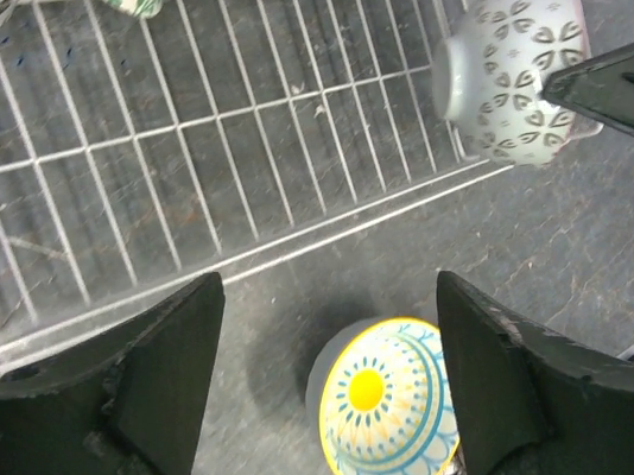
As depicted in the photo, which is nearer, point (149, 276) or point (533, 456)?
point (533, 456)

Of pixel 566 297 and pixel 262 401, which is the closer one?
pixel 262 401

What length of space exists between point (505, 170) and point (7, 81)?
420 mm

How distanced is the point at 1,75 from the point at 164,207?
0.398ft

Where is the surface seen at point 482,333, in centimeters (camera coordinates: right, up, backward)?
(3.7, -2.1, -10.3)

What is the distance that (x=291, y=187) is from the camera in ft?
1.19

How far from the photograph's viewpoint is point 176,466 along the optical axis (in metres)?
0.11

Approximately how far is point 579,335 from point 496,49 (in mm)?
397

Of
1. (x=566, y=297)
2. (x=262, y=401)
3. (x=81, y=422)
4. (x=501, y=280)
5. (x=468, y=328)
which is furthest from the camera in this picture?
(x=566, y=297)

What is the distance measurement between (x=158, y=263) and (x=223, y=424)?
0.13 metres

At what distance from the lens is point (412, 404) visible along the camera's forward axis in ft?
1.20

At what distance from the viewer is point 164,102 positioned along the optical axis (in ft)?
1.06

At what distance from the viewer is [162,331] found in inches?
3.89

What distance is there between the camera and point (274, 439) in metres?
0.36

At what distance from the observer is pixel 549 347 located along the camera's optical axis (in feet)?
0.28

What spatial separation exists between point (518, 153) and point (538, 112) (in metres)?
0.03

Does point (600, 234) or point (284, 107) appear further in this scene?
point (600, 234)

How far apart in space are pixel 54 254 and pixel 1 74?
0.11 meters

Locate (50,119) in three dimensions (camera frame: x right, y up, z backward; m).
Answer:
(-0.168, 0.074, -0.293)

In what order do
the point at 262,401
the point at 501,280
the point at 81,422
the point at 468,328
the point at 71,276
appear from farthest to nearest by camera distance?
the point at 501,280 > the point at 262,401 > the point at 71,276 > the point at 468,328 > the point at 81,422

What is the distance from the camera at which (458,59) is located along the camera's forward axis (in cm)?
25.7

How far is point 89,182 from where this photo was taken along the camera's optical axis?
0.994ft

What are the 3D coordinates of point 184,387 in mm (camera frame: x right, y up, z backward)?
(-31, -36, -112)
